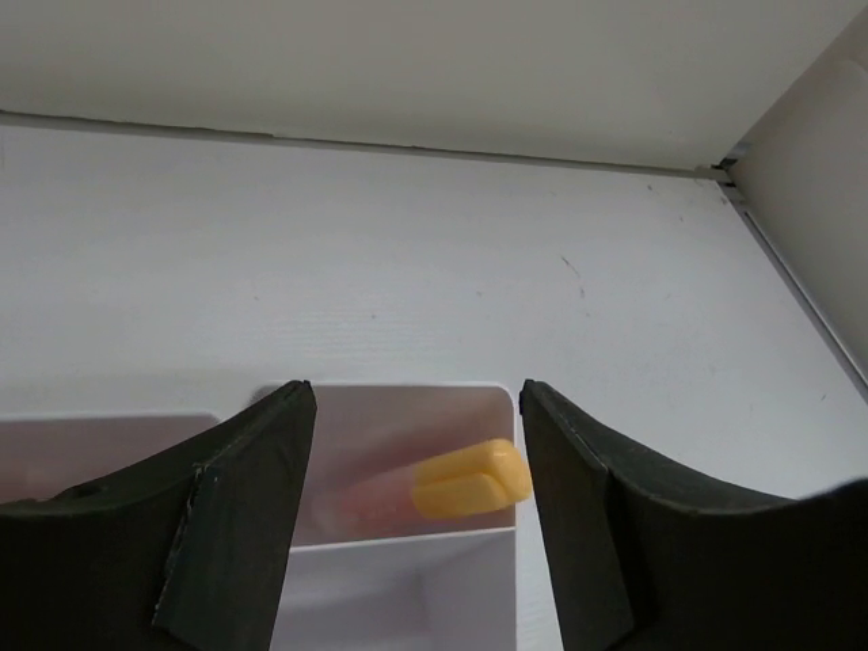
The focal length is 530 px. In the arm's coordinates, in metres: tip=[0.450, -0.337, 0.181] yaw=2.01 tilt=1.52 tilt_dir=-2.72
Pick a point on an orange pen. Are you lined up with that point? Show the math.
Orange pen: pixel (468, 480)
Spot straight below the gripper: (343, 511)
Gap right in the picture ~ 0.034 m
Gap up in the picture ~ -0.006 m (measured in the arm's xy plane; from this camera angle, the point appears above the landing spot)
Picture right, in the arm's axes = (cos(yaw), sin(yaw)) = (cos(2.01), sin(2.01)) = (-0.425, 0.905)
Picture up, in the arm's axes = (-sin(yaw), cos(yaw)) = (-0.905, -0.425)
Move = gap right * picture right + gap up * picture up = 0.034 * (-0.425, 0.905) + (-0.006) * (-0.905, -0.425) = (-0.009, 0.033) m
Target = tip + move = (0.450, -0.337) + (-0.009, 0.033) = (0.441, -0.304) m
Distance to move = sqrt((-0.009)**2 + 0.033**2) = 0.034 m
Lined up (within 0.02 m)? 0.034 >= 0.02, so no
